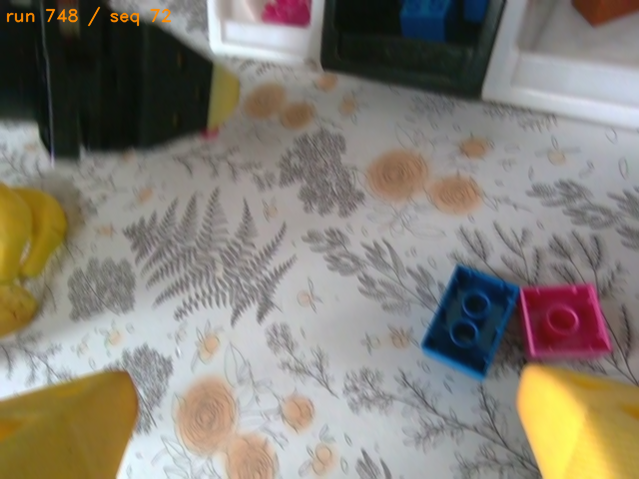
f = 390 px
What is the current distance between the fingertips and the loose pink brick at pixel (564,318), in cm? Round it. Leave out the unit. 15
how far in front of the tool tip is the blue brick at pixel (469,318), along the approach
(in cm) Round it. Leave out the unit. 9
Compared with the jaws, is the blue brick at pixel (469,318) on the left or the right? right
